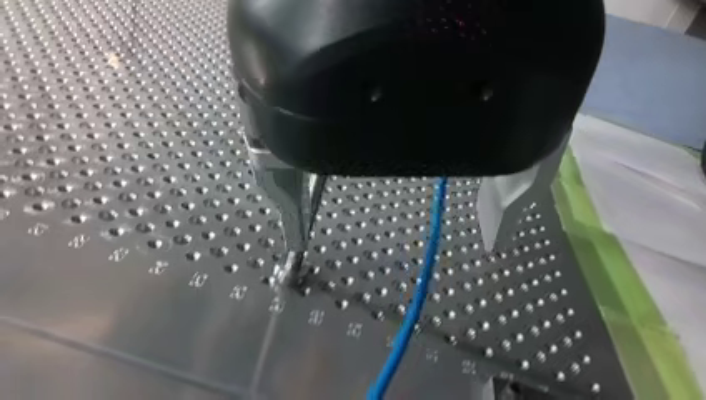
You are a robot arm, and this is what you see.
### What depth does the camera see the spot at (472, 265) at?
about 328 mm

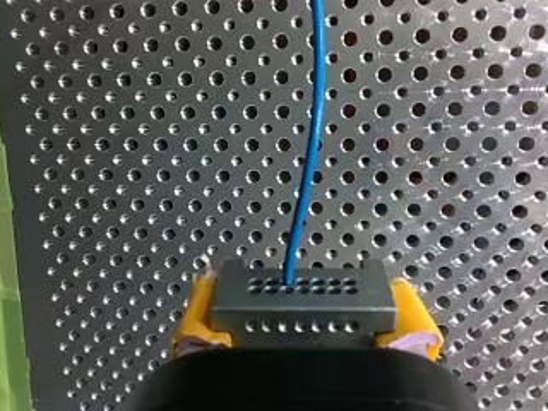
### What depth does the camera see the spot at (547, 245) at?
about 308 mm

